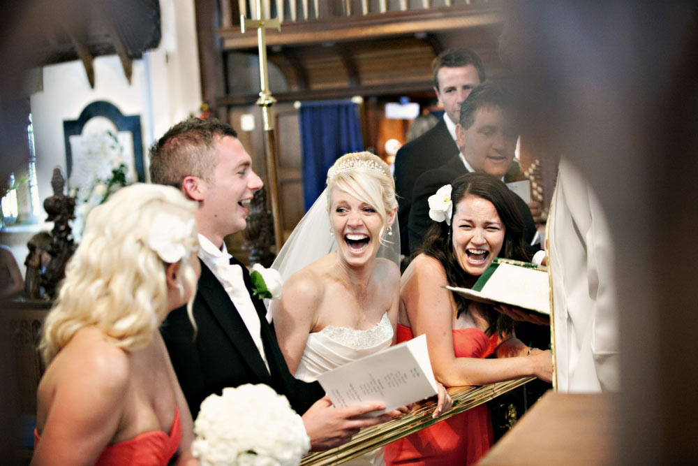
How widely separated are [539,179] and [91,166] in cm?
645

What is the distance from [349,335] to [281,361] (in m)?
0.44

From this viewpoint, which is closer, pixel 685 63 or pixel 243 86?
pixel 685 63

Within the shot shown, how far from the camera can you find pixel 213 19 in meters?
8.53

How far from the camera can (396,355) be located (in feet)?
5.91

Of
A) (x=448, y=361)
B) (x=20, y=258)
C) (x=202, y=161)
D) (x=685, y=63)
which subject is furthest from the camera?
(x=20, y=258)

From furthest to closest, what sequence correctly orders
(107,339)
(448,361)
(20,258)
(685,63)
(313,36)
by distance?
(313,36)
(20,258)
(448,361)
(107,339)
(685,63)

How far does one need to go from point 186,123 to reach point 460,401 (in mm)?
1395

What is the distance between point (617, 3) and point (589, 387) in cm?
108

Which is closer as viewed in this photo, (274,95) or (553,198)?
(553,198)

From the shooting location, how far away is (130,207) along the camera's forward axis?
1456mm

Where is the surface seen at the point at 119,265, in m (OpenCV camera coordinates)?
(-0.49, 0.07, 1.42)

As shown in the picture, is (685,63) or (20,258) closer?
(685,63)

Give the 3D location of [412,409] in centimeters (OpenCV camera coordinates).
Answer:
(22, 62, 232)

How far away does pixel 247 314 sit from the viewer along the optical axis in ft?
7.20

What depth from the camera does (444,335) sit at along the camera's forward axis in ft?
8.62

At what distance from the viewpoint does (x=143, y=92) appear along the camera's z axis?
8594 mm

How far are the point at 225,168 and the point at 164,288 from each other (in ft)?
2.70

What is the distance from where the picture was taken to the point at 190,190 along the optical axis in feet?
7.10

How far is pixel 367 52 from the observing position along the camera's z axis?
829 cm

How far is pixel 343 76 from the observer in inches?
340

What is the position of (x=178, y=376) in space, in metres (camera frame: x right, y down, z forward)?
(-0.49, 0.41, 1.89)

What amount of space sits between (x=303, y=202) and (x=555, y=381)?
7.48 meters
